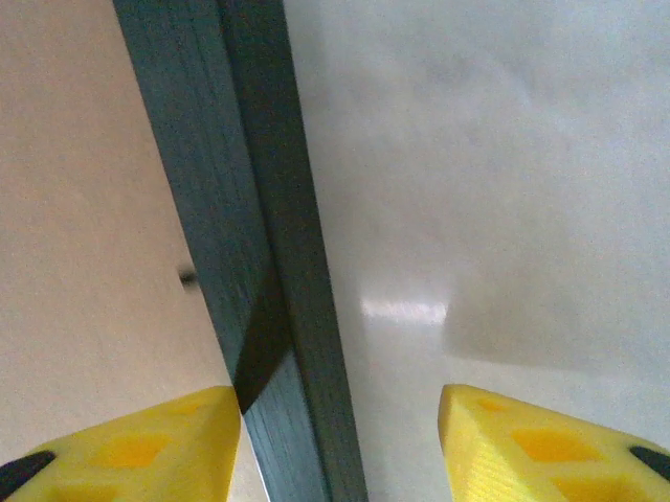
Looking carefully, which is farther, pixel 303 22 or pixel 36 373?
pixel 36 373

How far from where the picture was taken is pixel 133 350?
0.136 metres

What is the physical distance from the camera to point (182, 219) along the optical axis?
0.259 feet

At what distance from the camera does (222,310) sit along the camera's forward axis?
84 mm

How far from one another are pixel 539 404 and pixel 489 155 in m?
0.065

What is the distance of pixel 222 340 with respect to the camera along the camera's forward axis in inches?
3.50

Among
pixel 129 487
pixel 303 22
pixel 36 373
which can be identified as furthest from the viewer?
pixel 36 373

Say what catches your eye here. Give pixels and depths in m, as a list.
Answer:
- pale table (492,157): 0.081 m

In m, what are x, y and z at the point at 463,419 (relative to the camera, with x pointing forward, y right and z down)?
(0.078, 0.025, 0.032)

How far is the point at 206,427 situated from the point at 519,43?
0.088m

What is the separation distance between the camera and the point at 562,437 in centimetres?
7.0

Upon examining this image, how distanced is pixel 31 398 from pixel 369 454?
0.140 meters

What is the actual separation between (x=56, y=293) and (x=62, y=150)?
5.2 cm

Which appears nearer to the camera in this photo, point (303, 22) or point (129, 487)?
point (129, 487)

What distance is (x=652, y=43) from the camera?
0.067 meters

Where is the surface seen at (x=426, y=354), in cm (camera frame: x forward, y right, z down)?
(10.6, 2.5, 2.6)

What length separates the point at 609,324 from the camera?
0.089m

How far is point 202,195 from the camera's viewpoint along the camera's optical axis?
74 mm
